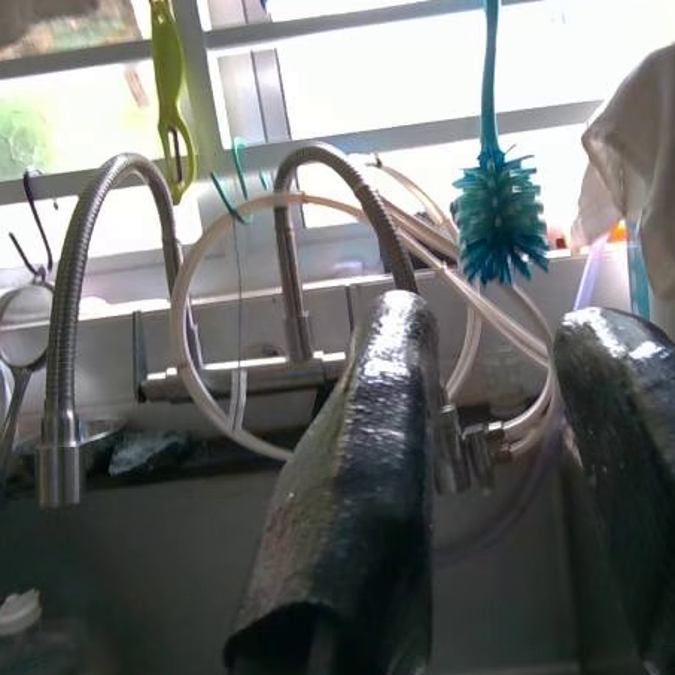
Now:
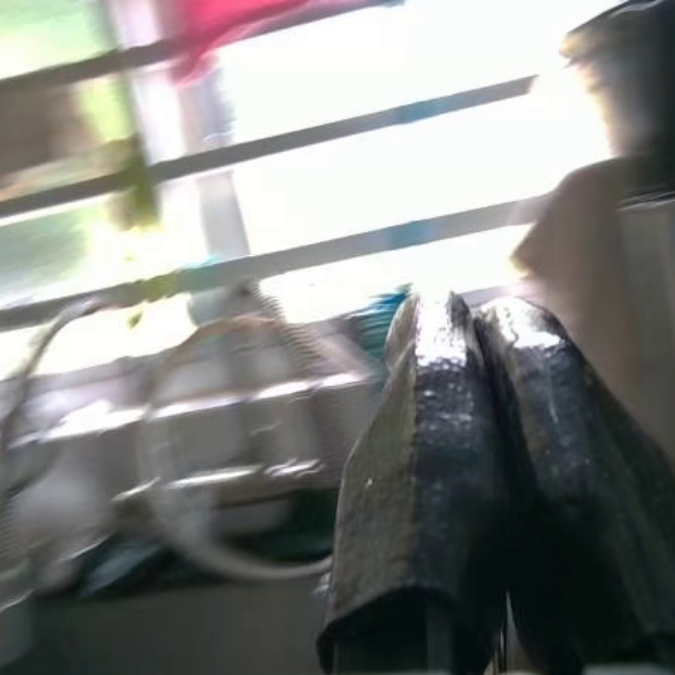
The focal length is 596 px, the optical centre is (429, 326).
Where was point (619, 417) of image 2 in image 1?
on the gripper
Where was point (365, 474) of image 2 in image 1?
on the gripper
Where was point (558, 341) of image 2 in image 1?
on the gripper
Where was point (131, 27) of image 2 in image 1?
out of view
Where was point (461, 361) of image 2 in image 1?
on the gripper
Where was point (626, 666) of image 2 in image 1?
on the gripper
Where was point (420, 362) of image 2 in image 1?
on the gripper
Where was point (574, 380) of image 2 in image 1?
on the gripper
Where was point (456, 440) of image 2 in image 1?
on the gripper
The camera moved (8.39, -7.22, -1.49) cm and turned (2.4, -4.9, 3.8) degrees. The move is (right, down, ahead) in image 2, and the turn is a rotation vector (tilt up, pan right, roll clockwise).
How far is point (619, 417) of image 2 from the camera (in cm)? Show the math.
Same point in image 1: it moves with the camera, so can't triangulate
Estimated depth ≈ 6.4 cm
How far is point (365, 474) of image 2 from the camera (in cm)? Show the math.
Same point in image 1: it moves with the camera, so can't triangulate
Estimated depth ≈ 6.1 cm
